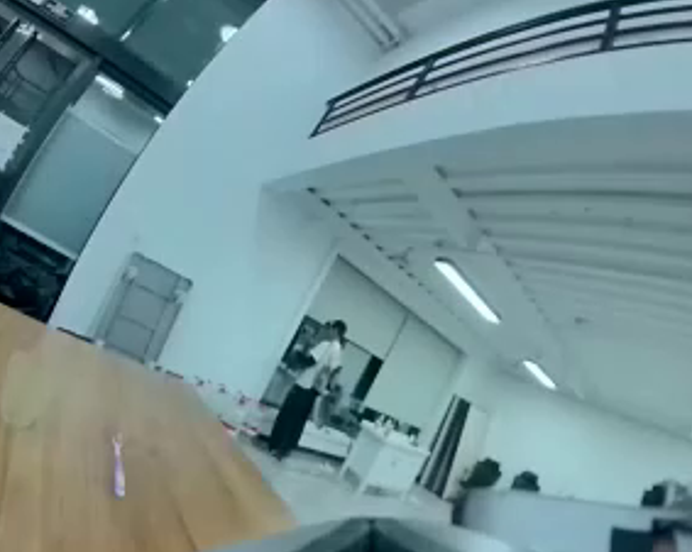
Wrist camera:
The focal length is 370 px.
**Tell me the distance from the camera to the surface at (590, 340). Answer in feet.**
11.6 feet

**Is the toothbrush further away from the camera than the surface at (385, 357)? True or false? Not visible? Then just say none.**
False

